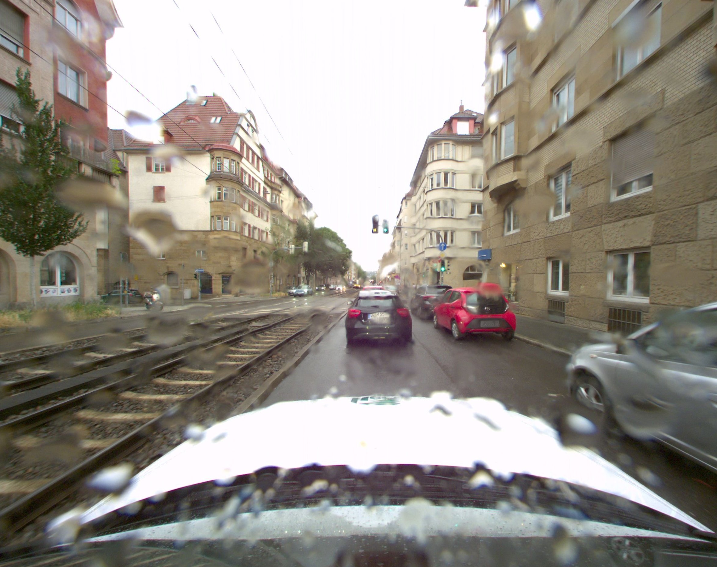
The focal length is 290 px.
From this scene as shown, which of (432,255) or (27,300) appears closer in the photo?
(27,300)

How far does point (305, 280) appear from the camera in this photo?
71500 mm

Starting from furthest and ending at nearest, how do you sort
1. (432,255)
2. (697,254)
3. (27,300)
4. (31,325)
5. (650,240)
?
(432,255), (27,300), (31,325), (650,240), (697,254)

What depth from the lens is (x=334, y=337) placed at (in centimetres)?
899

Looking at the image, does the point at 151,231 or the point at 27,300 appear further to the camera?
the point at 151,231

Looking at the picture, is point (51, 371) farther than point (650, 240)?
No

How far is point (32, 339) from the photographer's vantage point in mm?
8797

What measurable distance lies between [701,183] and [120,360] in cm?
1256

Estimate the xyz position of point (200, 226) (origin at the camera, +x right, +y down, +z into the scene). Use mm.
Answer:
(-17806, -6381, 34127)

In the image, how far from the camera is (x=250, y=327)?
1119 cm

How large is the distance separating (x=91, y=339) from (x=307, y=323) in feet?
22.4

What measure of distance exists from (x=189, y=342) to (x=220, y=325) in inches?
142

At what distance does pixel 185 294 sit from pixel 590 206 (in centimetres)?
3680

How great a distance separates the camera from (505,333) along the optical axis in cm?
807

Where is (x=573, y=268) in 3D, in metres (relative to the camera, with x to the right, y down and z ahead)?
(7.25, -0.51, 9.63)

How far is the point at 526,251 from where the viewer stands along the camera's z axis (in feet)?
41.5

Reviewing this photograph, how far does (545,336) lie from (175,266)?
37.2 m

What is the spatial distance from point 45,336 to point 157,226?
1193 inches

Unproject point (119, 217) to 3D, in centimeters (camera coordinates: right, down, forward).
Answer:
(-2889, -788, 3700)

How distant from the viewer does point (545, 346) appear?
6.78 metres

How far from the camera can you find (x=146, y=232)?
3448 centimetres

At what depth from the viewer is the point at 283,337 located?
967 cm

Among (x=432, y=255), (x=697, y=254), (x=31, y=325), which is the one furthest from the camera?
(x=432, y=255)
